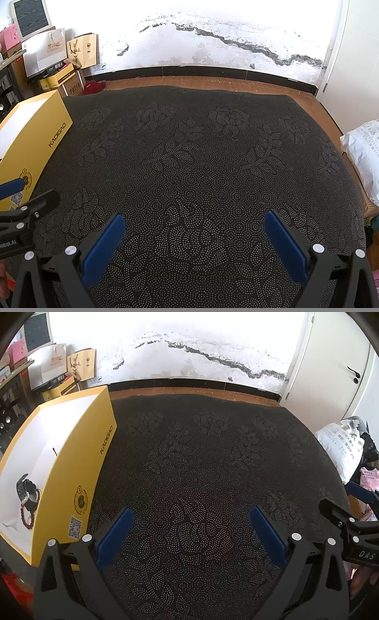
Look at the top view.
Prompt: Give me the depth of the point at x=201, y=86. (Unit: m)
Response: 1.37 m.

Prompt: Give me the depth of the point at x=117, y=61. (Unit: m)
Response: 1.41 m.

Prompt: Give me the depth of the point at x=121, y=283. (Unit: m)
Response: 0.16 m.

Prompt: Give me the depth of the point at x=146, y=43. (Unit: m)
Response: 1.29 m.

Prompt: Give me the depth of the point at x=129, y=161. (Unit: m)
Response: 0.29 m.

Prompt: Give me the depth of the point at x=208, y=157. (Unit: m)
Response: 0.29 m.

